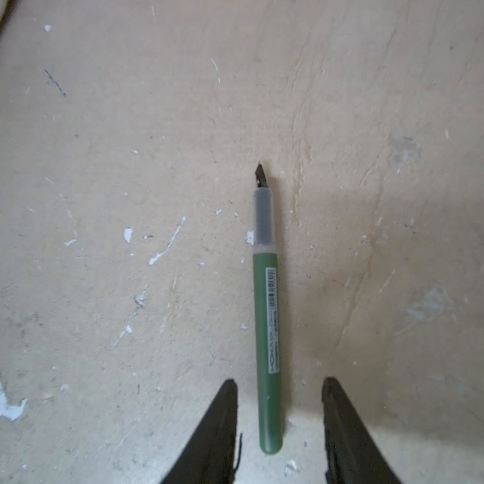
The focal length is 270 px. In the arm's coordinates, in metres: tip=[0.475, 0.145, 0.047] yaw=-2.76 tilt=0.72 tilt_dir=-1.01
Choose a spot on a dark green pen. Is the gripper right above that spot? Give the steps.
Dark green pen: pixel (267, 335)
Going straight down, the gripper lands at: (288, 376)
Offset right in the image ≈ -0.008 m
Offset up in the image ≈ 0.017 m
Image right, in the arm's axes = (cos(yaw), sin(yaw)) = (cos(-2.76), sin(-2.76)) = (-0.928, -0.372)
Image up, in the arm's axes = (-sin(yaw), cos(yaw)) = (0.372, -0.928)
Move = offset right × image right + offset up × image up = -0.008 × (-0.928, -0.372) + 0.017 × (0.372, -0.928) = (0.014, -0.013) m
Goal = tip + move = (0.475, 0.145) + (0.014, -0.013) = (0.489, 0.132) m
Length of the move = √(0.014² + (-0.013)²) = 0.019 m
Lined up (within 0.02 m)? 0.019 < 0.02, so yes
